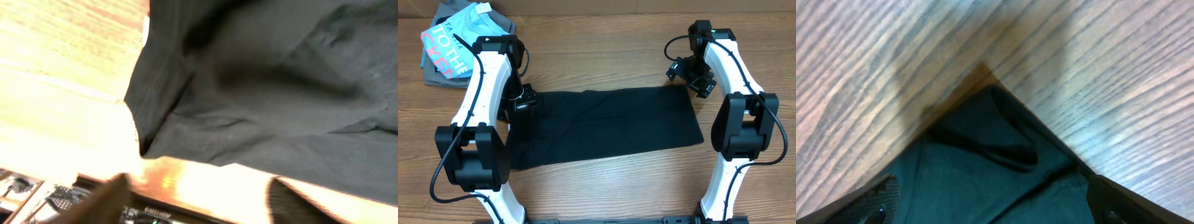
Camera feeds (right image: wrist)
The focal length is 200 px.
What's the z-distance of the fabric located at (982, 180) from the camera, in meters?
0.158
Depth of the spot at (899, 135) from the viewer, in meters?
0.144
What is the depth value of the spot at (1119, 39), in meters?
0.117
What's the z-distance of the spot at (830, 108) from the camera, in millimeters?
136
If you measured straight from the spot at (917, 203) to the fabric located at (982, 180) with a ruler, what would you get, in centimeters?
6.0
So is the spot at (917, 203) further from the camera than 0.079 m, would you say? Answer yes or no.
yes
